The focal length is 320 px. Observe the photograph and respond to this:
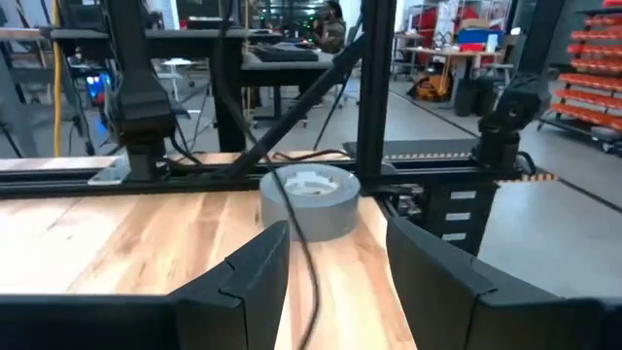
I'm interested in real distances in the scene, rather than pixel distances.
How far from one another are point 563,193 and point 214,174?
2.532m

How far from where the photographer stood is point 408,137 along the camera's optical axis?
312.6cm

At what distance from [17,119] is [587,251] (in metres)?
3.614

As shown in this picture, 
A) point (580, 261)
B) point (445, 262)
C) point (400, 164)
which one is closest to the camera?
point (445, 262)

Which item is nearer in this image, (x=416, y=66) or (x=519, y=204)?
(x=519, y=204)

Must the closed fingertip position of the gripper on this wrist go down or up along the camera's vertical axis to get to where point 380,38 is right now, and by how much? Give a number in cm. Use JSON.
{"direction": "up", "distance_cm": 21.9}

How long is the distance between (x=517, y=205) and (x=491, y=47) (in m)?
2.884

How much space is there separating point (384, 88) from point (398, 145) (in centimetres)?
251.4

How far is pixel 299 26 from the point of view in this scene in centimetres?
410.4

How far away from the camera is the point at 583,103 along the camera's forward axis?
3132mm

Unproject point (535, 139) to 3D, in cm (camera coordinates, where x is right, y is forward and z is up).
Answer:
(231.7, 324.8, 40.0)

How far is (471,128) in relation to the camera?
136.07 inches

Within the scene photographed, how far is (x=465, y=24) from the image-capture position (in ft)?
14.136

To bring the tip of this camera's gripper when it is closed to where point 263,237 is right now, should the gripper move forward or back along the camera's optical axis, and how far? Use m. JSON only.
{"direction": "back", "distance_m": 0.023}

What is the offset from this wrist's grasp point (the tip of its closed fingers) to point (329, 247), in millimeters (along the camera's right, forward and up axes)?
(10, 282, -67)

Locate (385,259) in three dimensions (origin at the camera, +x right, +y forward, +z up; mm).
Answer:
(85, 373, -96)

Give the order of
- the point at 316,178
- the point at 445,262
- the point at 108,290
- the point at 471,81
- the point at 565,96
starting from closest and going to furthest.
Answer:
the point at 445,262 → the point at 108,290 → the point at 316,178 → the point at 565,96 → the point at 471,81

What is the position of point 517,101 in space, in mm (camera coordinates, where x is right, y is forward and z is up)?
(334, 511, 125)

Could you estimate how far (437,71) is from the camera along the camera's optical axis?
4.697 metres

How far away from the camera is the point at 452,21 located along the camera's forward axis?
178.51 inches

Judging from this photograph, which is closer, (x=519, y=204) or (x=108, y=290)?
(x=108, y=290)

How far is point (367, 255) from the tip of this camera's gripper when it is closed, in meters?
0.284

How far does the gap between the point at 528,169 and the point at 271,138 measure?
46.3 cm

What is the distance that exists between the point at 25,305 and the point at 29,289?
400mm

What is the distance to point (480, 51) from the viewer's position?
13.036ft

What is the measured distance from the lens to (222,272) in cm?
6.5

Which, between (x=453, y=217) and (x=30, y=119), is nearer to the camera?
(x=453, y=217)
